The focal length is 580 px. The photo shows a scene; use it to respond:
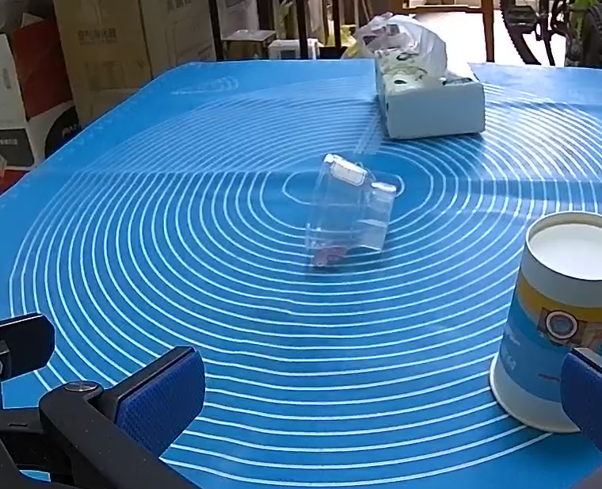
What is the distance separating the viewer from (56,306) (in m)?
0.385

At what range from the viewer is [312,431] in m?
0.274

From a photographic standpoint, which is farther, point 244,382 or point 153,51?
point 153,51

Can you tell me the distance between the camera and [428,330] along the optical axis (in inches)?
12.69

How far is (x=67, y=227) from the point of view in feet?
1.556

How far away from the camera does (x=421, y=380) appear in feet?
0.954

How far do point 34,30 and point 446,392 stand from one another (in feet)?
3.695

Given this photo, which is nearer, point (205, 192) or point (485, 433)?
point (485, 433)

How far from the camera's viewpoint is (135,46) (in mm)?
1011

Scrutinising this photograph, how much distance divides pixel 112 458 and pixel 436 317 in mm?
276

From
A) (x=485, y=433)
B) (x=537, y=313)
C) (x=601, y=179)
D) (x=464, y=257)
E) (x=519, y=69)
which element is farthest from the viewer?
(x=519, y=69)

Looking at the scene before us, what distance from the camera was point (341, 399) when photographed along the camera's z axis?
290mm

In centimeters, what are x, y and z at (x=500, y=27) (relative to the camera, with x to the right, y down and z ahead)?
(75.6, -84.4, 209.8)

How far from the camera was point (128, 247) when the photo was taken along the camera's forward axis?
0.437m

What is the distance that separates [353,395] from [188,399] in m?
0.176

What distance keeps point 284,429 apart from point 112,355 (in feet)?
0.399

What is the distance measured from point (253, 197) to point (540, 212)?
0.730ft

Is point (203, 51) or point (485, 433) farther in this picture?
point (203, 51)

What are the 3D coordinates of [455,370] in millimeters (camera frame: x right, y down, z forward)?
(78, 65, 292)

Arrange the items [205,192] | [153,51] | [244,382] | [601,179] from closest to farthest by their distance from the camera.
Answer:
[244,382] → [601,179] → [205,192] → [153,51]

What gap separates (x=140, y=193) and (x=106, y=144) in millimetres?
147

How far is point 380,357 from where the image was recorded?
0.309 meters

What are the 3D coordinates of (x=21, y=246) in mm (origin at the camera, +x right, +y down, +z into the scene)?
(-234, 3, 457)
